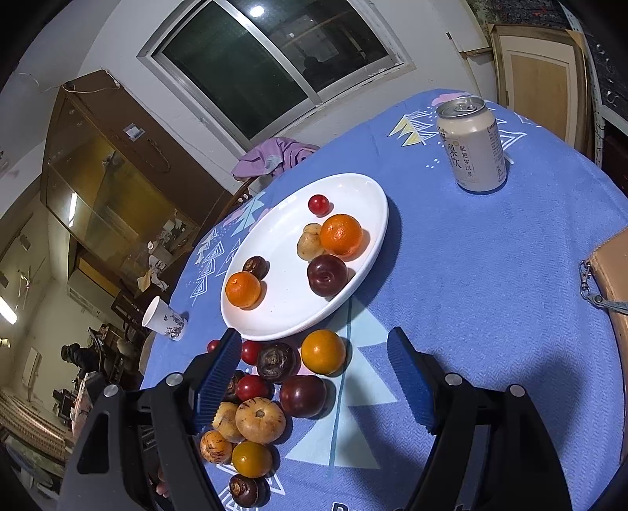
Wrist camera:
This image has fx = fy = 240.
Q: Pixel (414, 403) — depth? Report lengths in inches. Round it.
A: Around 3 inches
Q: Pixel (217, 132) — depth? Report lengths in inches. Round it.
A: Around 49 inches
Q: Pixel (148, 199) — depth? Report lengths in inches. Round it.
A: Around 46 inches
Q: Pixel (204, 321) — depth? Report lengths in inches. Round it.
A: Around 16 inches
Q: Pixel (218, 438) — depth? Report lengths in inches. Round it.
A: Around 8 inches
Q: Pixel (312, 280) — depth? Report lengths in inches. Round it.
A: Around 9 inches
